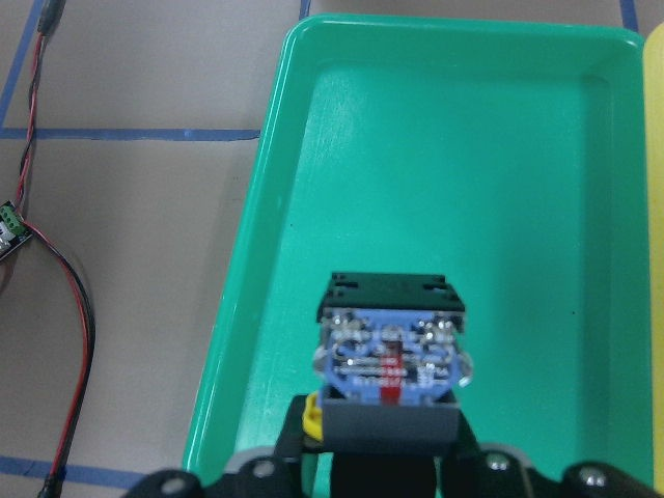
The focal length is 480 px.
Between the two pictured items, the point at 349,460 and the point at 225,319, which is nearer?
the point at 349,460

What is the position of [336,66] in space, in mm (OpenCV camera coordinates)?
(2, -136, 361)

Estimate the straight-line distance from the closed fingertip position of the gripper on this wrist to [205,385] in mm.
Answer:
148

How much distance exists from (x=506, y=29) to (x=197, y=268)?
0.851 ft

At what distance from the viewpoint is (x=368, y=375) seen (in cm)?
12.3

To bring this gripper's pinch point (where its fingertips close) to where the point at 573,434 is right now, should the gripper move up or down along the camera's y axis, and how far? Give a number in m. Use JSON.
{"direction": "down", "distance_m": 0.045}

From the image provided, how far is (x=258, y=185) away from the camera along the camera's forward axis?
1.024 ft

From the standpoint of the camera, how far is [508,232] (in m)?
0.308

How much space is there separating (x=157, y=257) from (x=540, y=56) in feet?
0.970

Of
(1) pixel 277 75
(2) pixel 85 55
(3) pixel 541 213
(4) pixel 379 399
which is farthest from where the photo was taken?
(2) pixel 85 55

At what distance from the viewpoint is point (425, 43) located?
33.4cm

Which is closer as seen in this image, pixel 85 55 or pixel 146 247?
pixel 146 247

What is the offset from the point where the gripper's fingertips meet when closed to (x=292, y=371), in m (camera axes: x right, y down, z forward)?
(-0.038, 0.018, 0.137)

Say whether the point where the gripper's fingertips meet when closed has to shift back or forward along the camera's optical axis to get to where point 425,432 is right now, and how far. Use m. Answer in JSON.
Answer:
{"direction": "back", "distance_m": 0.037}

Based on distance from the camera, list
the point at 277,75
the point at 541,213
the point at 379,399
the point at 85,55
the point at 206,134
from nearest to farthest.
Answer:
the point at 379,399 → the point at 541,213 → the point at 277,75 → the point at 206,134 → the point at 85,55

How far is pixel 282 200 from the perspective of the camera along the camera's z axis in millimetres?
330

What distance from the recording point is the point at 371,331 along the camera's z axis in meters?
0.126

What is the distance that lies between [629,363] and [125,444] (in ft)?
0.985

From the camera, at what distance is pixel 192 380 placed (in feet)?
1.005

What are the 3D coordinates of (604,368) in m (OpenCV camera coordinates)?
(0.155, 0.069, 0.276)

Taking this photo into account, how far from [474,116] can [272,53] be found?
0.163 metres

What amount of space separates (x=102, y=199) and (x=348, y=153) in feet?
0.604

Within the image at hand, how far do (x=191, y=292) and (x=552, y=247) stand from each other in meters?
0.235

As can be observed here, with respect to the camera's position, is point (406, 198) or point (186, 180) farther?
point (186, 180)

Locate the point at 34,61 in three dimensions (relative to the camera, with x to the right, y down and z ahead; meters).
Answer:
(-0.253, -0.158, 0.405)

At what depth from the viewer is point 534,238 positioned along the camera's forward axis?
305 mm

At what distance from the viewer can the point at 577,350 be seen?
28.1 cm
